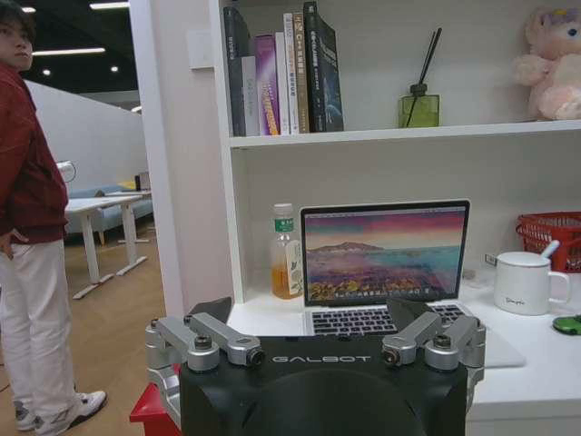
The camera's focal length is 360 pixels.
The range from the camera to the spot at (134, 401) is 148.1 cm.
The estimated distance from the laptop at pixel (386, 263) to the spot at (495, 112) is 57.1 cm.
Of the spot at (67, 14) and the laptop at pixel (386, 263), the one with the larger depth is the spot at (67, 14).
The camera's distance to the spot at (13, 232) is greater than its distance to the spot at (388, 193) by 29.4 cm.
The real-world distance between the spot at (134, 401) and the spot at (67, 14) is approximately 595.0 cm.
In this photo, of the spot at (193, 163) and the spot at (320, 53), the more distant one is the spot at (193, 163).
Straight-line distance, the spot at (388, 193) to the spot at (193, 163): 52.7 cm.
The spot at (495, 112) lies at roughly 92.5 cm from the camera.
